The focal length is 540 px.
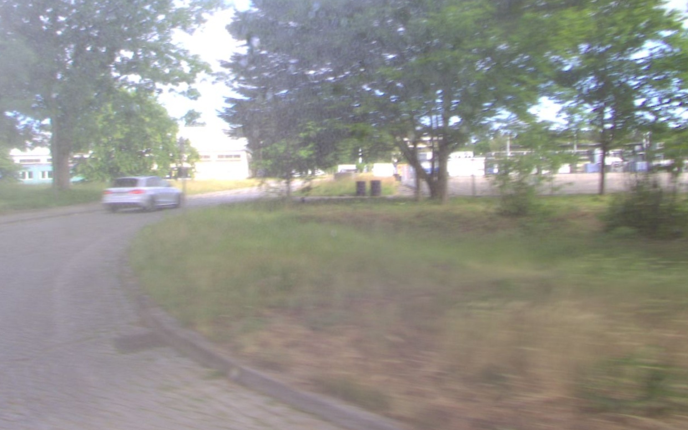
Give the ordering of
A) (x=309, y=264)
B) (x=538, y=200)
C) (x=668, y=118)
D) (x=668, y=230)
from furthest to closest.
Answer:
(x=668, y=118) → (x=538, y=200) → (x=668, y=230) → (x=309, y=264)

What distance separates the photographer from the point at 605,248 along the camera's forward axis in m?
7.95

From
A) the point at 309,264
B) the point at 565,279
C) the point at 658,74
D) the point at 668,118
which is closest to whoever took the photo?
the point at 565,279

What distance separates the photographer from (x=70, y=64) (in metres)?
26.1

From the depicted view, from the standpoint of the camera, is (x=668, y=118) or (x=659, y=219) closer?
(x=659, y=219)

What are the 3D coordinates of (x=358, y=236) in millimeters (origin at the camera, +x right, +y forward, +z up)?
(252, 10228, -384)

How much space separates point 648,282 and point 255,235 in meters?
6.79

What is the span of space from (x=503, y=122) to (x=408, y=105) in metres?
4.79

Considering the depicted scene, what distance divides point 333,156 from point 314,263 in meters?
16.9

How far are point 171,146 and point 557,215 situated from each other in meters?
50.9

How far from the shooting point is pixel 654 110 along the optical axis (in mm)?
20872

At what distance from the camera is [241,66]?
67.3ft

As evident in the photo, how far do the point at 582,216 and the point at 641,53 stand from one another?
14373 millimetres

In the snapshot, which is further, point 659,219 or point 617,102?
point 617,102

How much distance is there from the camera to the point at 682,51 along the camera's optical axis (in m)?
18.3

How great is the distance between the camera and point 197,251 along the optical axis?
29.2 ft

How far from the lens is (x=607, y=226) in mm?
11465

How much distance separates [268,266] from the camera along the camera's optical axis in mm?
7198

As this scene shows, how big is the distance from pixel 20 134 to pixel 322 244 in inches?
847

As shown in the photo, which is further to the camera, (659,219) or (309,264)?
(659,219)

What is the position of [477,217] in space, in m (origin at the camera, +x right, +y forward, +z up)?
(3.19, 13.34, -0.04)

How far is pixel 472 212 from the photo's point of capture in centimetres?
1584

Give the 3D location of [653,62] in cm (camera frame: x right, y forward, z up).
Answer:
(1034, 1859, 492)
